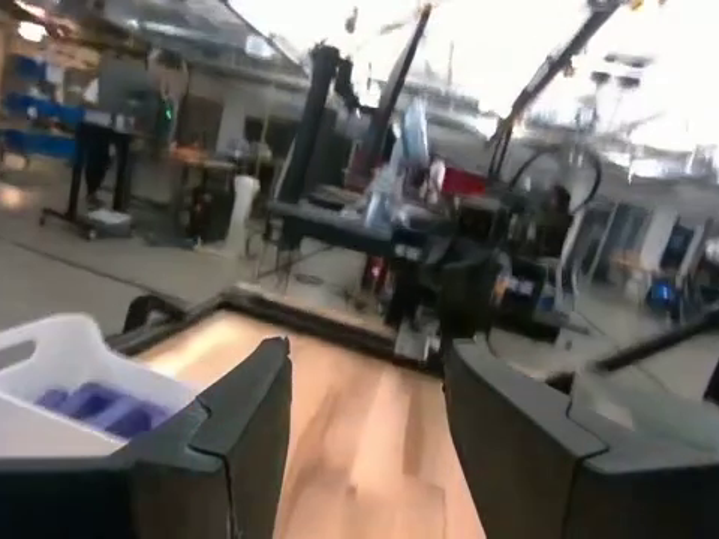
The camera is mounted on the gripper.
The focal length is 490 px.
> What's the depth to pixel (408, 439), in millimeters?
About 527 mm from the camera.
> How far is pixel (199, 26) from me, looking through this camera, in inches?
Depth: 185.9 in.
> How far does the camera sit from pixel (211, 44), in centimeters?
Around 473.1 cm.
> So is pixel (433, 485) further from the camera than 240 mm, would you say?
yes
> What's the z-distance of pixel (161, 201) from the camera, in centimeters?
Around 485.1 cm.
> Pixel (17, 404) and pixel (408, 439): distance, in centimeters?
Estimated: 37.5 cm.
